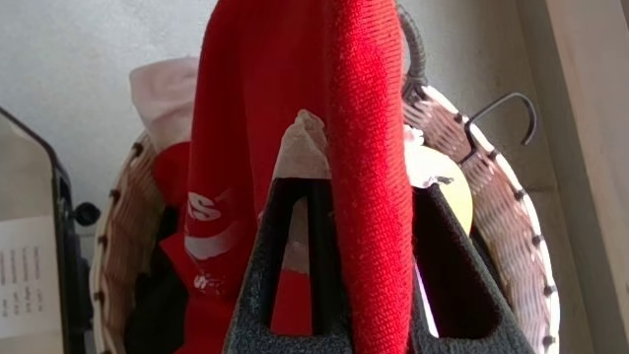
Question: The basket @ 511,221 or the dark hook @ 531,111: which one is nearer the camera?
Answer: It's the basket.

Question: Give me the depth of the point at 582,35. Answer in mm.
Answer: It's about 790 millimetres away.

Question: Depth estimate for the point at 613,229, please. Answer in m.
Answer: I'd say 0.765 metres.

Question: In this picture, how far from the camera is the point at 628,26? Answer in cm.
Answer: Close to 69.5 centimetres.

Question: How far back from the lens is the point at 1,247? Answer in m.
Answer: 0.550 metres or so.

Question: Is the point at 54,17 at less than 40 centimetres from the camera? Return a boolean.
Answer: false

